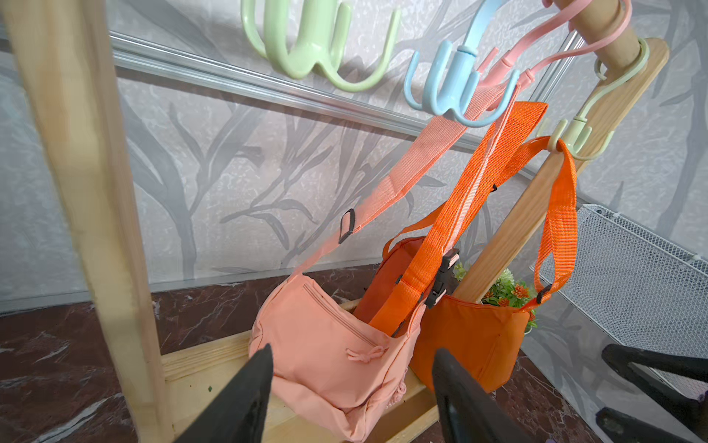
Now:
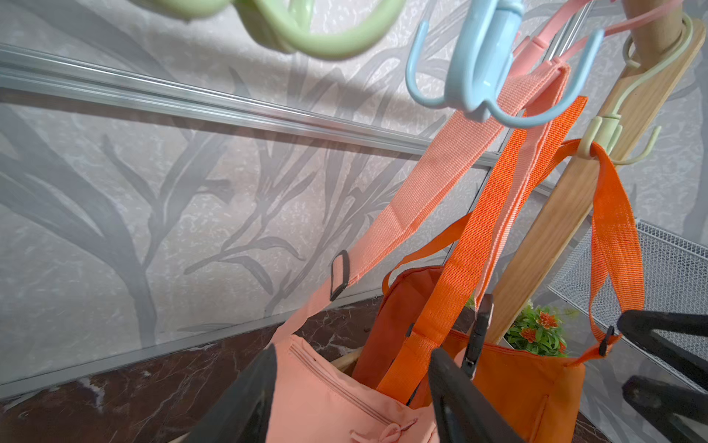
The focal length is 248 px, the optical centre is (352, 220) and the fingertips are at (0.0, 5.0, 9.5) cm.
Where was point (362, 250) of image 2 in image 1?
[365, 208]
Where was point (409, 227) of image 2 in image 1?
[400, 192]
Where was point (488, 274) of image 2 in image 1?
[458, 234]
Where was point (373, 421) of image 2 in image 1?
[364, 343]
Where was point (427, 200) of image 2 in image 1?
[414, 173]
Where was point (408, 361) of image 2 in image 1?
[395, 305]
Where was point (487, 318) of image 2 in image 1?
[449, 261]
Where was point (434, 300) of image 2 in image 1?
[419, 256]
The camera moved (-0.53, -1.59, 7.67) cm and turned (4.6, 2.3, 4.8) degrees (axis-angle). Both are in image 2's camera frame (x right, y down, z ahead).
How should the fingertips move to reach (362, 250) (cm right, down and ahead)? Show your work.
In image 1: (365, 208)
Lens distortion: small, but non-square pixels can throw off triangulation
Depth by eye ≈ 22.6 cm
Right of the camera = (x − centre x) × depth / focal length = (362 − 352) × 22.6 / 248 = 0.9 cm
Down from the camera = (y − centre y) × depth / focal length = (250 − 220) × 22.6 / 248 = 2.7 cm
From the fingertips = (right, down, depth) − fingertips = (0.9, 2.7, 22.6) − (0.0, 5.0, 9.5) = (0.9, -2.3, 13.1) cm
Is that point where the fingertips would close? no
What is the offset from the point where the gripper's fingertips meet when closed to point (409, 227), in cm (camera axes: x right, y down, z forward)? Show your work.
In image 1: (400, 192)
Lens distortion: small
With the camera's turn undone = (400, 192) rotated by (-4.6, -2.3, -4.8) degrees = (388, 209)
Shift in x = 388 − 409 = -21 px
Pixels from centre = 388 − 352 = 36 px
Depth = (focal length × move right − pixels from centre × move ahead) / shift = (248 × (-0.53) − 36 × 7.67) / (-21) = (-131.44 − 276.12) / (-21) = -407.56 / (-21) = 19.4 cm
Right of the camera = (x − centre x) × depth / focal length = (409 − 352) × 19.4 / 248 = 4.5 cm
Down from the camera = (y − centre y) × depth / focal length = (227 − 220) × 19.4 / 248 = 0.5 cm
From the fingertips = (right, down, depth) − fingertips = (4.5, 0.5, 19.4) − (0.0, 5.0, 9.5) = (4.5, -4.5, 9.9) cm
Is that point where the fingertips would close? no
